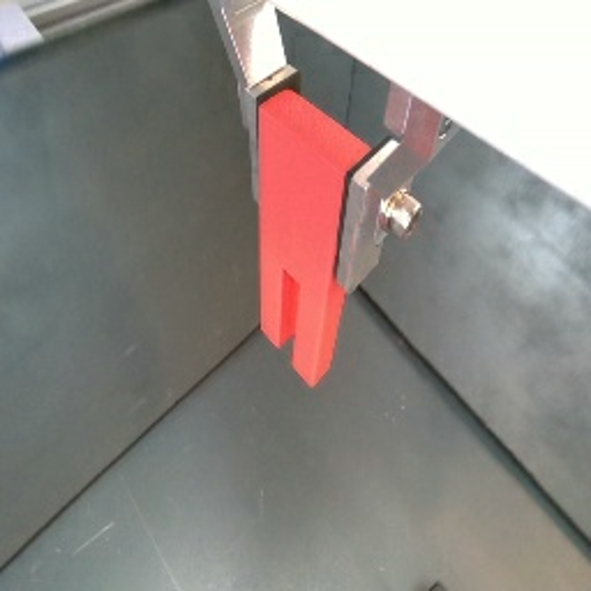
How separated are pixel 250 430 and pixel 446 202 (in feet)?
0.77

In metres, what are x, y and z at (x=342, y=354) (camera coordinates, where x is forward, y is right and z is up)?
(0.347, 0.052, -0.040)

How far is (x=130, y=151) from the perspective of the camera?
0.872ft

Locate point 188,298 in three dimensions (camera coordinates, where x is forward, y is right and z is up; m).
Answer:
(0.301, -0.083, -0.001)

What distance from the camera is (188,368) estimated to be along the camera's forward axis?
306mm

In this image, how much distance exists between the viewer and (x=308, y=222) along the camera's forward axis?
0.13 meters

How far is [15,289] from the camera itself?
0.23 m

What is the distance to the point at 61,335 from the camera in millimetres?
252

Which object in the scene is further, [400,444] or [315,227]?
[400,444]

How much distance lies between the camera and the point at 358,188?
10.7 cm

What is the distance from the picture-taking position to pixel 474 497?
0.986 ft

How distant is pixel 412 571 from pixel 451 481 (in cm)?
6.7

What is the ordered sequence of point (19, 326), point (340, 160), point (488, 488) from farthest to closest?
1. point (488, 488)
2. point (19, 326)
3. point (340, 160)

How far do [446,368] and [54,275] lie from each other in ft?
1.06

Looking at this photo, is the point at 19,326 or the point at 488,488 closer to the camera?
the point at 19,326

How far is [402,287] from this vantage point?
353 mm

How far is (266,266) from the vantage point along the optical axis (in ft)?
0.55

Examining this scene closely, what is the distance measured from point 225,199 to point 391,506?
23.6 cm

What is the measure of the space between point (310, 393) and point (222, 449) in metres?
0.09

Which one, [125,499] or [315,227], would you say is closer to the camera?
[315,227]

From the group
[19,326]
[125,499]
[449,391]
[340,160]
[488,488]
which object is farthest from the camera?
[449,391]

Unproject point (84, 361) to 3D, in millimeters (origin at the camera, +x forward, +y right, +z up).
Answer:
(262, -149, -35)

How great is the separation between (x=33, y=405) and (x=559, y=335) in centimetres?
40.1
